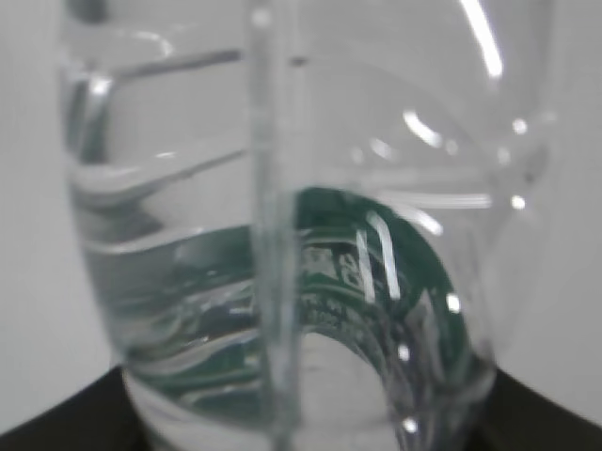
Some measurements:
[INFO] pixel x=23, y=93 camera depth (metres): 0.280
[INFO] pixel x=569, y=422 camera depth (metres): 0.064
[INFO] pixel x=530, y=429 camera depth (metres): 0.062
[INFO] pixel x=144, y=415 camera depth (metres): 0.068
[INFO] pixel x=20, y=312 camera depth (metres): 0.274
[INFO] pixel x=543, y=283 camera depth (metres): 0.314
